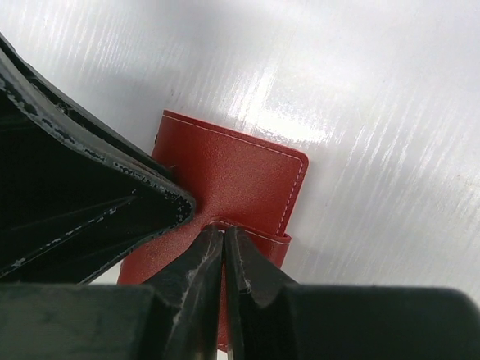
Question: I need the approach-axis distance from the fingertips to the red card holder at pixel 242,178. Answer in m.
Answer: 0.020 metres

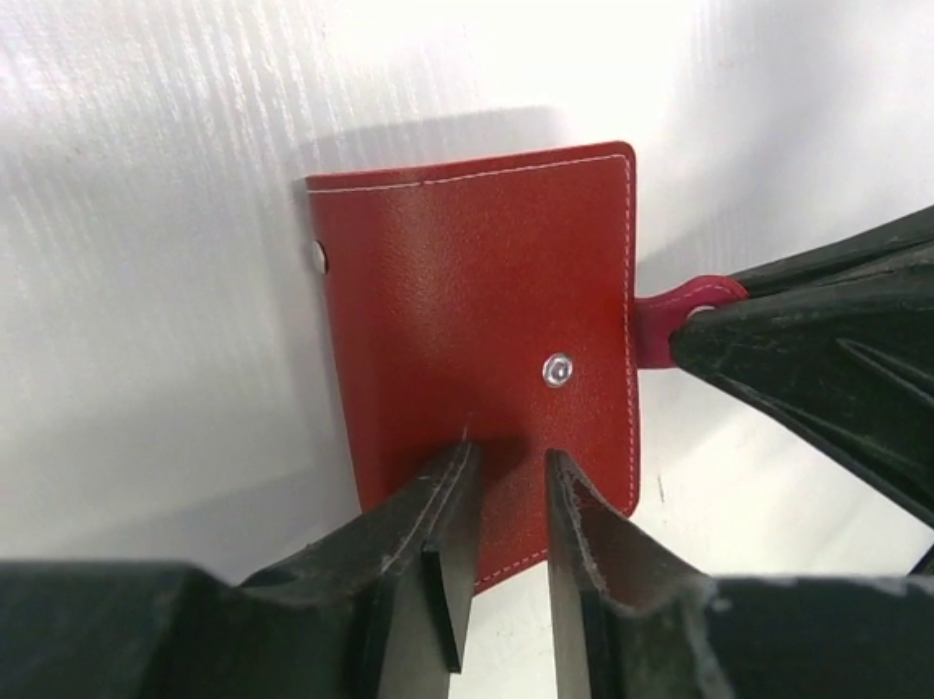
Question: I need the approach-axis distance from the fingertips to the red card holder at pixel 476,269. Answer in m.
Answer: 0.026 metres

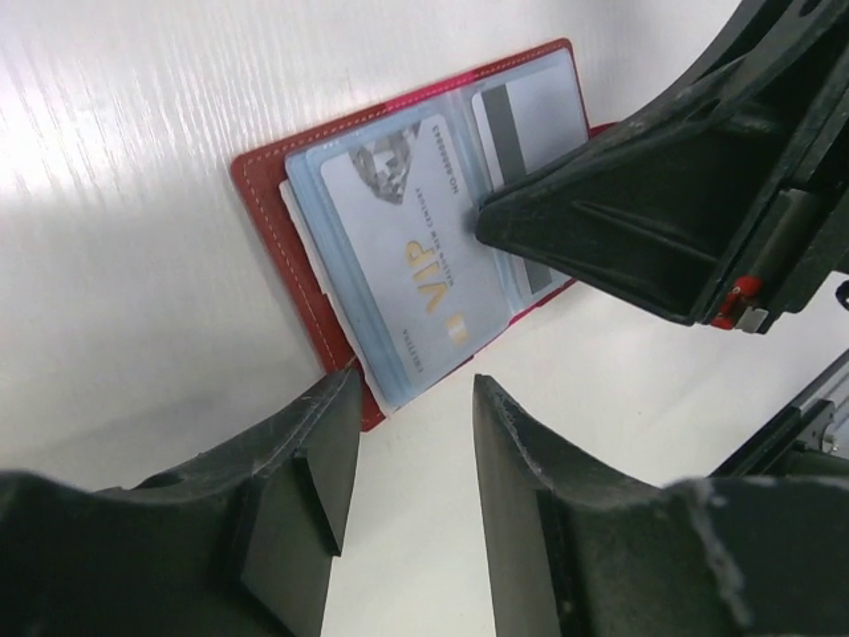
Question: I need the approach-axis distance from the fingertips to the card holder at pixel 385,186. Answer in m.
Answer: 0.068 metres

